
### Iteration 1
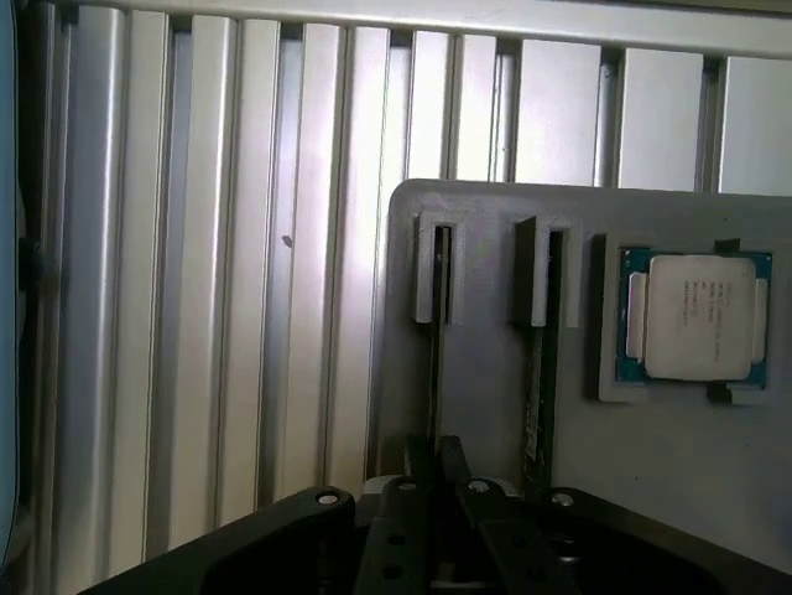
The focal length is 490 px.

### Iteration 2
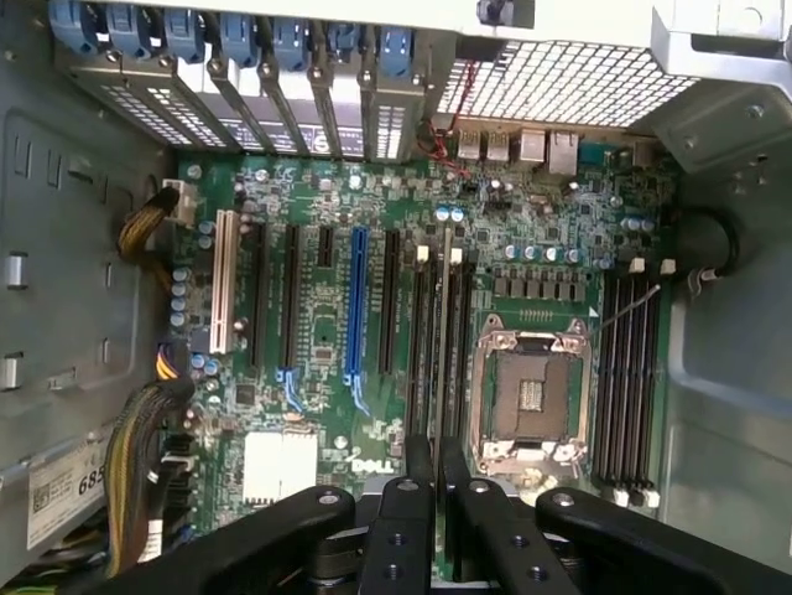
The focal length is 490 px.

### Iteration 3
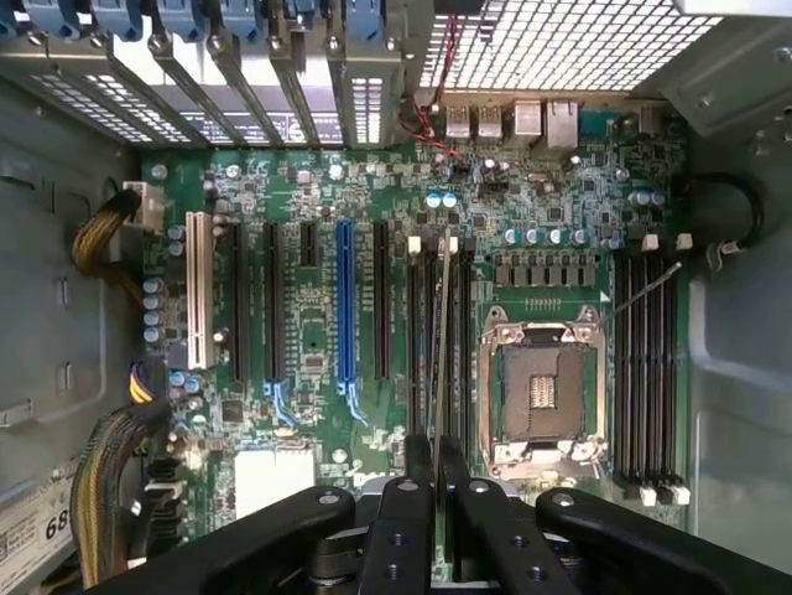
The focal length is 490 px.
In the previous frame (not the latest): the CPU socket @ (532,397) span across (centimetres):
7.7
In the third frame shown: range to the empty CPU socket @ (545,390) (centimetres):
28.8
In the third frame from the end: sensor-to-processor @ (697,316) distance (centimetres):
16.5
